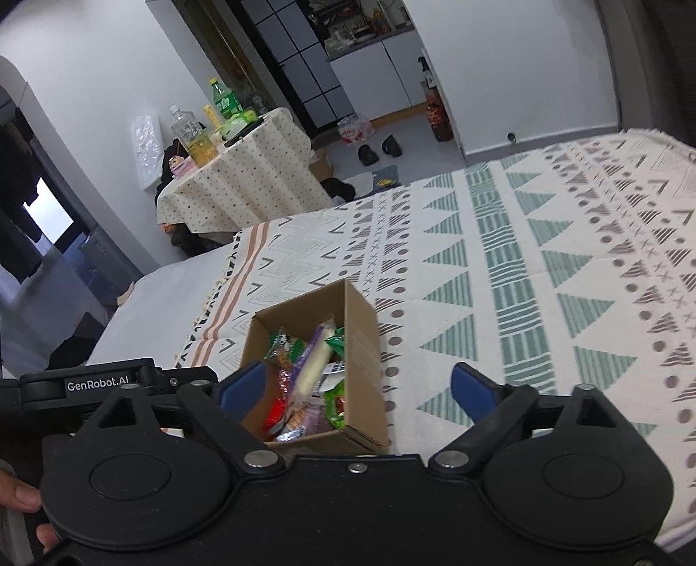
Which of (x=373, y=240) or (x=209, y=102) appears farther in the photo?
(x=209, y=102)

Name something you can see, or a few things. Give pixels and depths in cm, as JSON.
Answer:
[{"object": "cloth-draped side table", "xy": [244, 174], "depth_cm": 91.0}]

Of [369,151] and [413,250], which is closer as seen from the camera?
[413,250]

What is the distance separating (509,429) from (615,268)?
399 mm

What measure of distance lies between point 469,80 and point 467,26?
276 mm

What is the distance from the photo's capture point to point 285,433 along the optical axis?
13.24 inches

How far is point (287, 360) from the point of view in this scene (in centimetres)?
41.0

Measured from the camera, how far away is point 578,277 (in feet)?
1.143

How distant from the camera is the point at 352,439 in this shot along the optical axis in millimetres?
260

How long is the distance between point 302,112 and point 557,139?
2.635 meters

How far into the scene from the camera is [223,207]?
92.0 cm

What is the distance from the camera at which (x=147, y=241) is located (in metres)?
1.517

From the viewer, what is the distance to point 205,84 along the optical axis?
143.5 centimetres

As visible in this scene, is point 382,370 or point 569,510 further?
point 382,370

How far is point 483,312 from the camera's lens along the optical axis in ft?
1.280

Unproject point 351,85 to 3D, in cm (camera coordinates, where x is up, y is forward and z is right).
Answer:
(168.4, 235.5, -4.6)

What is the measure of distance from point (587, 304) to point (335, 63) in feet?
8.842

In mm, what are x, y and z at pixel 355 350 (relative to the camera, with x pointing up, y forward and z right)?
(-64, 321, -2)
